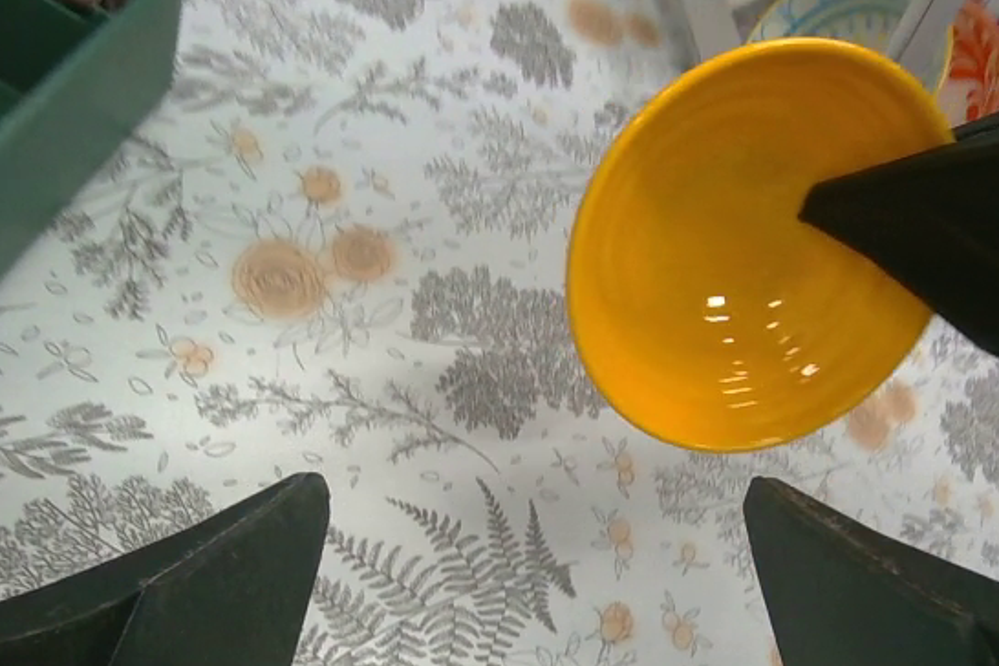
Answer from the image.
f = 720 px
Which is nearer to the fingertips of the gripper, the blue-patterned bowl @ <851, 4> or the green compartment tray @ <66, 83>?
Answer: green compartment tray
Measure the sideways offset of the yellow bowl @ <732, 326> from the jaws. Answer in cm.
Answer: right 6.8
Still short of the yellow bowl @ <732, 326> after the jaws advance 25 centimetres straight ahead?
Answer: No.
